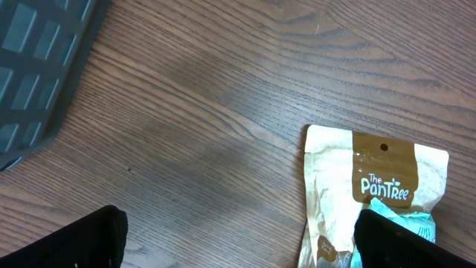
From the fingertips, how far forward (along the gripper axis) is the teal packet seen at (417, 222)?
Roughly 101 mm
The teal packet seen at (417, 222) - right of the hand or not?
Yes
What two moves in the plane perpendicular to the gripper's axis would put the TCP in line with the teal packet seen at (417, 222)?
Right: 175 mm, then down: 107 mm
